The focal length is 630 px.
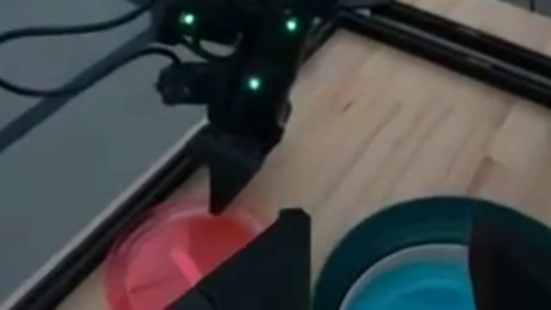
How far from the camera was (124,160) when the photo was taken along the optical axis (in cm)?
183.1

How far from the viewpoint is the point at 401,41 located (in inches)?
31.46

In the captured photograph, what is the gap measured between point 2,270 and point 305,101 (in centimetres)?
115.7

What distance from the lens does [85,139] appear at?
1.892m

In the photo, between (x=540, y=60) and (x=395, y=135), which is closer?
(x=395, y=135)

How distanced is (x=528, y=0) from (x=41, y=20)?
1.866 m

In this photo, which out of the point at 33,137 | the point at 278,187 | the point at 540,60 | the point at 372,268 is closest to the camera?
the point at 372,268

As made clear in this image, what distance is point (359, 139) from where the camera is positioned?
27.10 inches

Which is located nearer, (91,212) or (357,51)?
(357,51)

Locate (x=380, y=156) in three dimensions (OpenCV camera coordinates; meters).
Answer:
(0.115, 0.002, 0.669)

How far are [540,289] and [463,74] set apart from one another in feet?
2.401

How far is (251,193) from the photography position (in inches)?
25.04

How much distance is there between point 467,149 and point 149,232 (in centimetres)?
34.8

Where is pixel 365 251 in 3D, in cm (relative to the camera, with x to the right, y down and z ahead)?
(7.5, 7.9, 51.3)

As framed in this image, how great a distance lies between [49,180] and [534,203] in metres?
1.462

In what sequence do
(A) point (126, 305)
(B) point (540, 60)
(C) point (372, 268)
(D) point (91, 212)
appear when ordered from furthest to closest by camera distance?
(D) point (91, 212) → (B) point (540, 60) → (A) point (126, 305) → (C) point (372, 268)

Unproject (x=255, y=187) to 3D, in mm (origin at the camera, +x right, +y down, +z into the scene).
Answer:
(-19, 33, 640)

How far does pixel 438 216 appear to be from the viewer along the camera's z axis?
53.3 centimetres

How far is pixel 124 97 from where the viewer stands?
2021 millimetres

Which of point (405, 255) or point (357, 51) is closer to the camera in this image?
point (405, 255)

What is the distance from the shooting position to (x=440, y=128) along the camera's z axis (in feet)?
2.299

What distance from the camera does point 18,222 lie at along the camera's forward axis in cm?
169.2

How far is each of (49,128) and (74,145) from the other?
11.4cm
